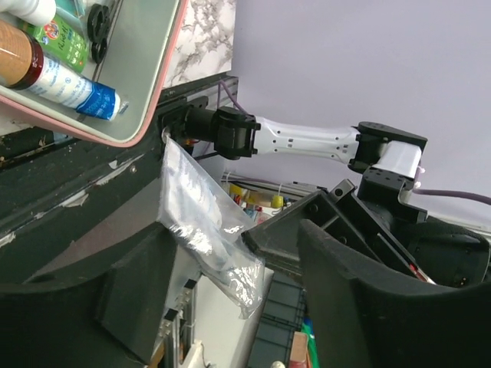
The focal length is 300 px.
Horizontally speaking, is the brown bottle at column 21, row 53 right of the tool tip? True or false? false
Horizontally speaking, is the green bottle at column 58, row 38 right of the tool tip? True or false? false
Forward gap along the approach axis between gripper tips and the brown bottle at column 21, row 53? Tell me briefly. 126 mm along the approach axis.
